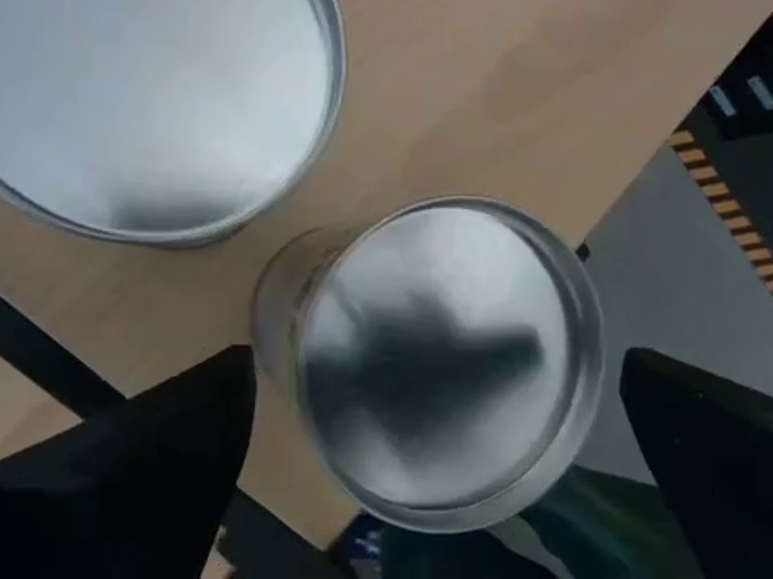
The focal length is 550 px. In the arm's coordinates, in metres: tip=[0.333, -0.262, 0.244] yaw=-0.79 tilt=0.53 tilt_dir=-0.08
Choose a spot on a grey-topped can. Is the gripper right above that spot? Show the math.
Grey-topped can: at (127, 91)
Where the gripper would land: (315, 328)
Gap right in the image ≈ -0.058 m
Gap up in the image ≈ 0.053 m
Image right, in the arm's axes = (cos(yaw), sin(yaw)) = (cos(-0.79), sin(-0.79)) = (0.704, -0.710)
Image up, in the arm's axes = (-sin(yaw), cos(yaw)) = (0.710, 0.704)
Move = gap right * image right + gap up * image up = -0.058 * (0.704, -0.710) + 0.053 * (0.710, 0.704) = (-0.003, 0.078) m
Goal = tip + move = (0.333, -0.262) + (-0.003, 0.078) = (0.330, -0.184) m
Length of the move = sqrt((-0.003)^2 + 0.078^2) = 0.078 m
Lined up (within 0.02 m)? 0.078 >= 0.02, so no
